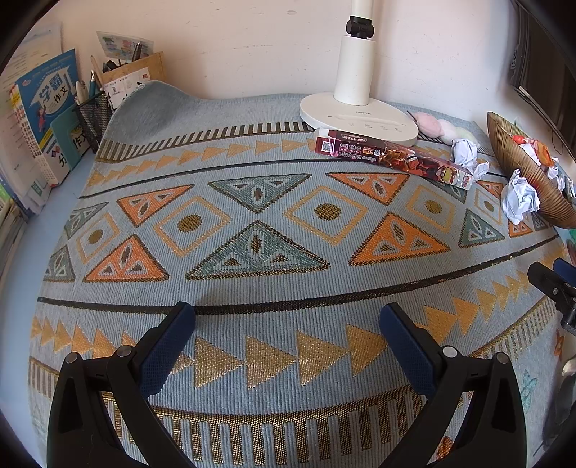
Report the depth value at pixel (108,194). 18 centimetres
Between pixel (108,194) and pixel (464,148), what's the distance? 40 centimetres
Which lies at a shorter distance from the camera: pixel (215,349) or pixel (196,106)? pixel (215,349)
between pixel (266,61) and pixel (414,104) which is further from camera pixel (414,104)
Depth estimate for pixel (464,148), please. 17 centimetres
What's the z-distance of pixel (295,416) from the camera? 8 centimetres
